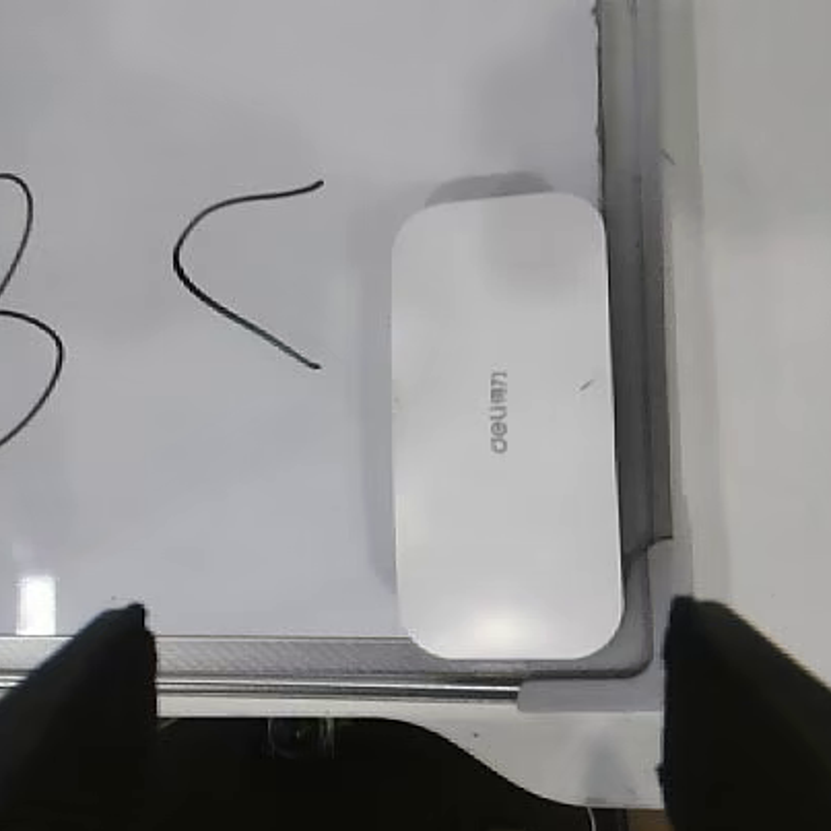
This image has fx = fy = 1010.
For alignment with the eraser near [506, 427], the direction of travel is right.
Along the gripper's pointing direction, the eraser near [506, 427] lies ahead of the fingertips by 15 centimetres.
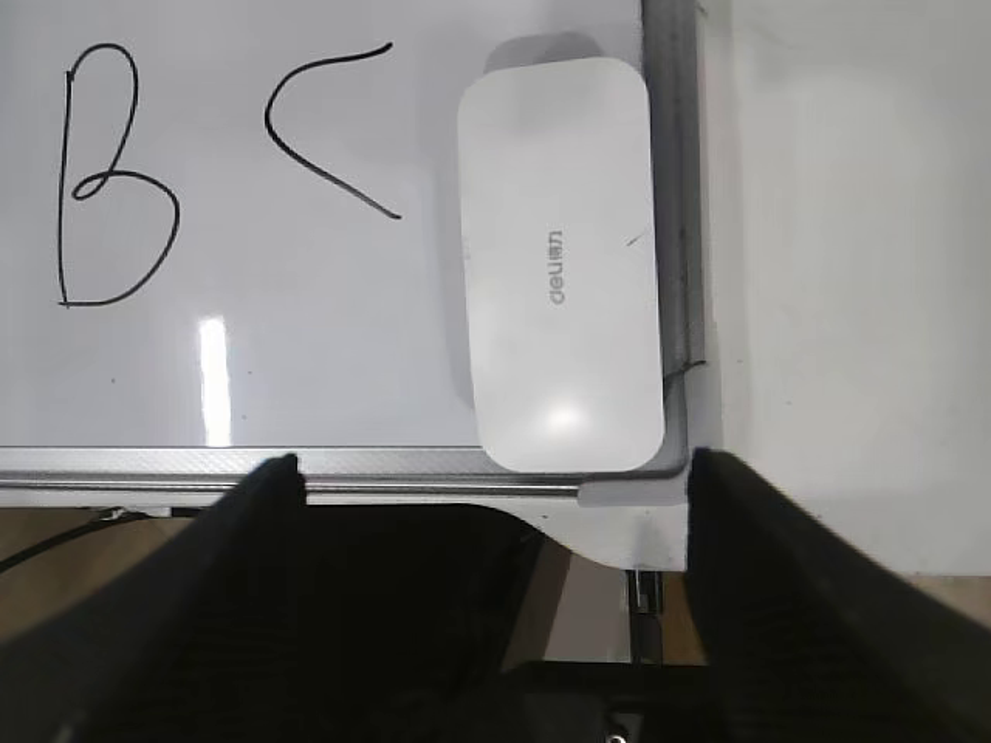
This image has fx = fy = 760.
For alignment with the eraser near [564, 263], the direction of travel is right.
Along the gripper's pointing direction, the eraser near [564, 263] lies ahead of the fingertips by 13 centimetres.
